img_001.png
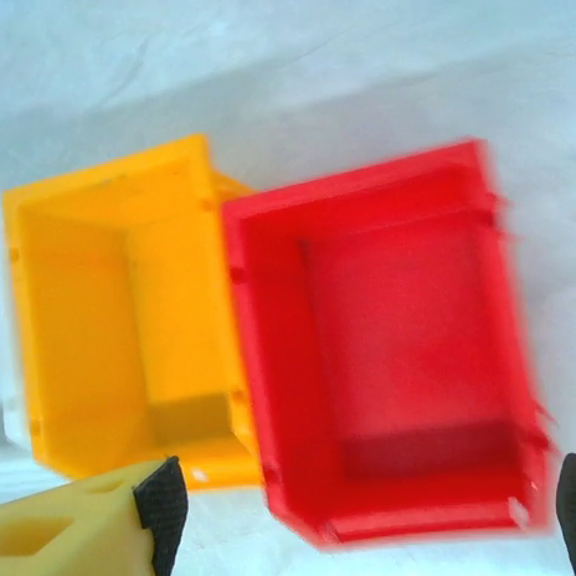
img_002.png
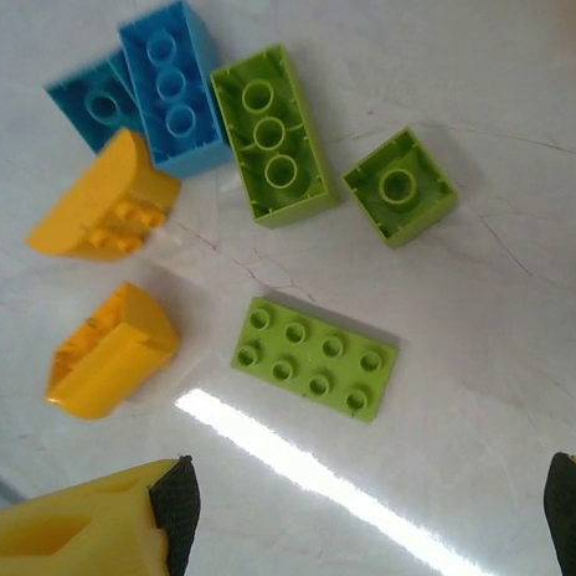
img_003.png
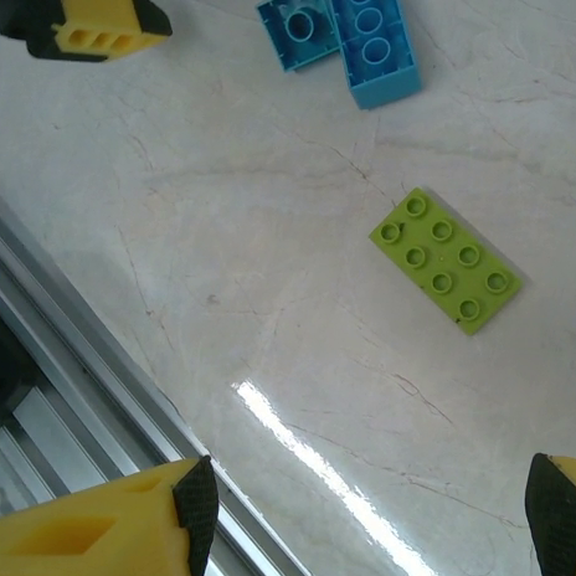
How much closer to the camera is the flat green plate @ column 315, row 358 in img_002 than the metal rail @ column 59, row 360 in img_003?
73 millimeters.

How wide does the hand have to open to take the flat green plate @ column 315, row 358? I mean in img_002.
31 millimeters.

